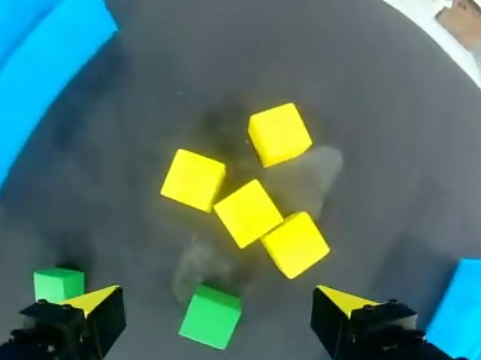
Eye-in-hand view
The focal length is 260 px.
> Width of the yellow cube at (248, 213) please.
approx. 2.9 cm
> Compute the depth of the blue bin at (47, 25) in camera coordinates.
approx. 12.6 cm
